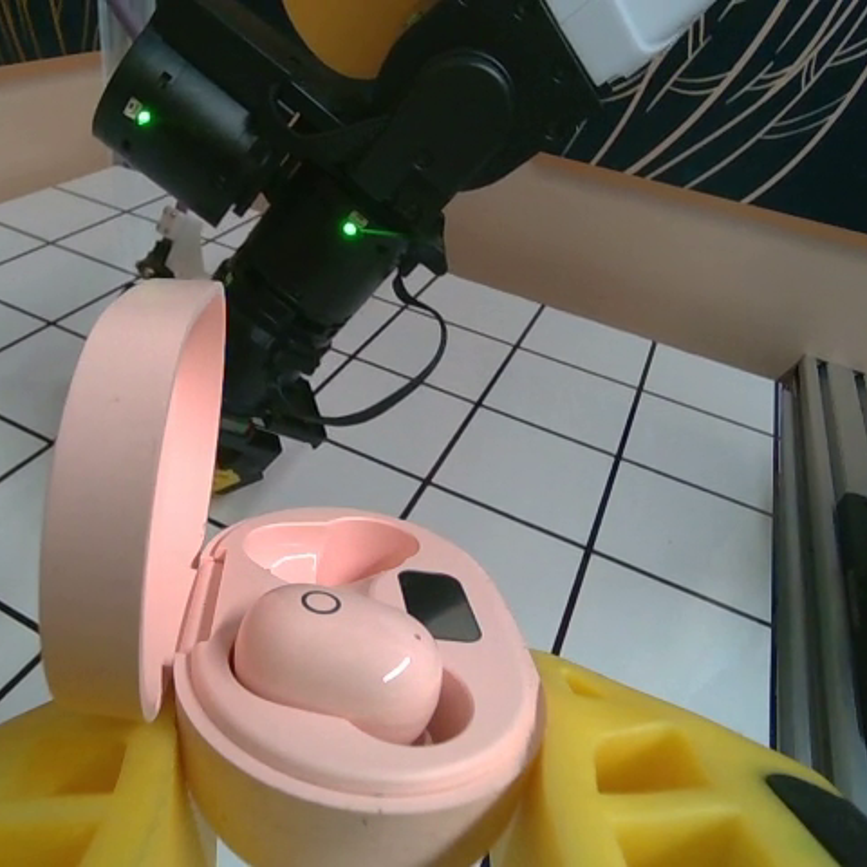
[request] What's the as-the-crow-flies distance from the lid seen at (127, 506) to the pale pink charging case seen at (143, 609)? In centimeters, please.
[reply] 1 cm
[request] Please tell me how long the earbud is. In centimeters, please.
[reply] 2 cm
